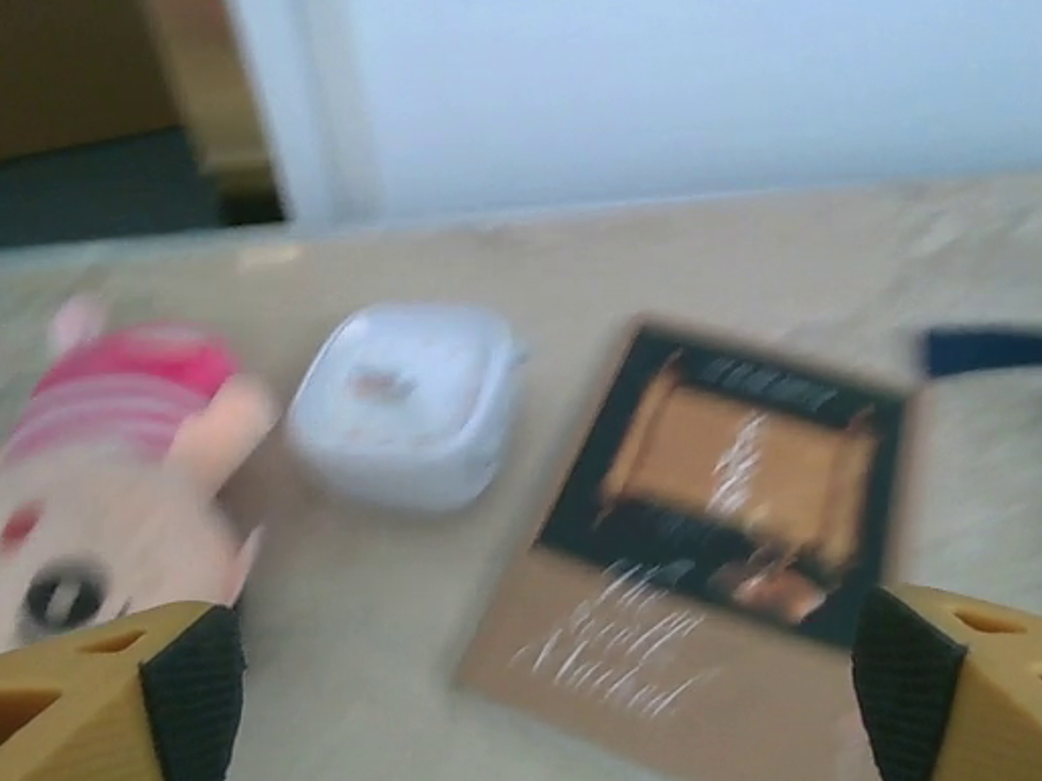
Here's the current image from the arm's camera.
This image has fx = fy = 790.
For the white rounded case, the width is 9 centimetres.
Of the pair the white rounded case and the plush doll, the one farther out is the white rounded case.
